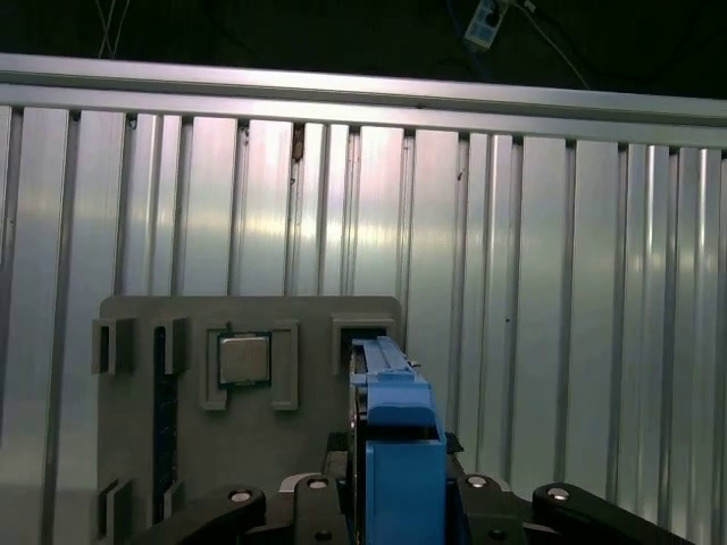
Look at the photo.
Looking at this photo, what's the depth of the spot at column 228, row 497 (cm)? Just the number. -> 10.6
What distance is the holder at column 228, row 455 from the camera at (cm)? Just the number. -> 30.7
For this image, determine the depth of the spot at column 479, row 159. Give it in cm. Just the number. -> 32.9
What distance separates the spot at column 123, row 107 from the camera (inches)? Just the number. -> 12.6
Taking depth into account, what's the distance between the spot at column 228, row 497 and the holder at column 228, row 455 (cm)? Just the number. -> 22.0
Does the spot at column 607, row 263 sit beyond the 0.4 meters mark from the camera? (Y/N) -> N
